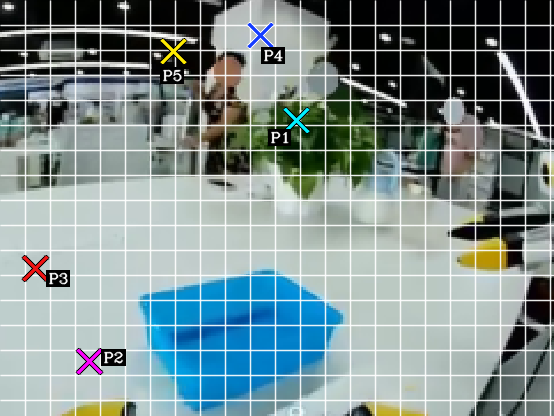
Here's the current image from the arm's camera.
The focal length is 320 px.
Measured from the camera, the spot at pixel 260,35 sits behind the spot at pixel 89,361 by 99.5 in.
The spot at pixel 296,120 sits 29.2 in from the camera.
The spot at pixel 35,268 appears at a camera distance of 15.6 in.
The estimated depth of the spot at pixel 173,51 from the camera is 178.7 in.
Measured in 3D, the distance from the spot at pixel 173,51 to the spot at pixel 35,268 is 198.9 in.
